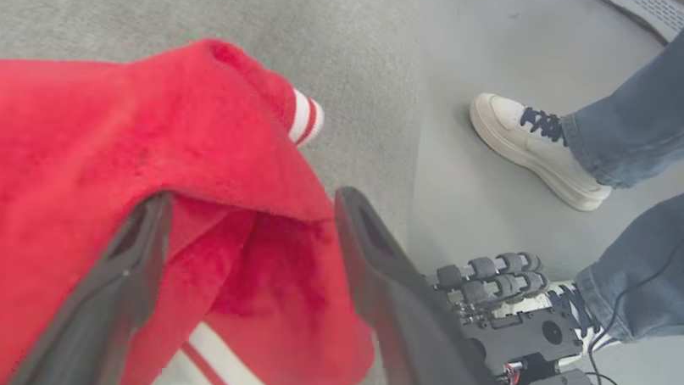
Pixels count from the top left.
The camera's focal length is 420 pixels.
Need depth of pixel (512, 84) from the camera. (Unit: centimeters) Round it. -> 104 cm
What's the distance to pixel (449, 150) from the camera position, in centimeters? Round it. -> 84 cm
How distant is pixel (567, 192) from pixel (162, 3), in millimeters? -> 862 mm
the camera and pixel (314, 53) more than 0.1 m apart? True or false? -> true
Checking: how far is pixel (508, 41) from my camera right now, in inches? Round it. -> 45 in
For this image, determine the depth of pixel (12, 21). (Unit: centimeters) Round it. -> 17 cm
